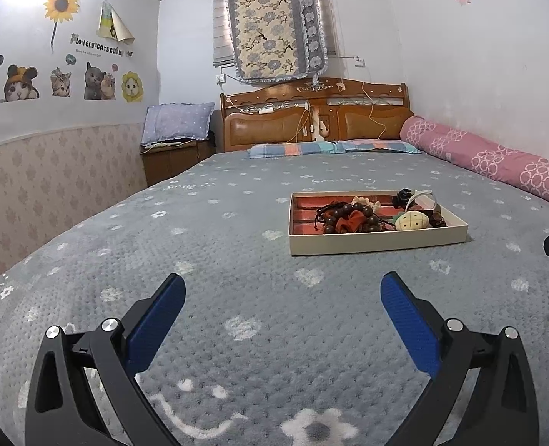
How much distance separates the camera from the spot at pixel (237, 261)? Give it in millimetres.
364 millimetres
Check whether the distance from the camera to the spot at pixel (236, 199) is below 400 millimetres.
No
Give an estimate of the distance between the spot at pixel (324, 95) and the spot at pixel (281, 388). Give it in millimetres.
2206 millimetres
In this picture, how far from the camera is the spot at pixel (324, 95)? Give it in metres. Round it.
1.90 metres
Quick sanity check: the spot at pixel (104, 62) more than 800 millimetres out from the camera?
Yes
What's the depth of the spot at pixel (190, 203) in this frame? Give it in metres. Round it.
0.68 metres
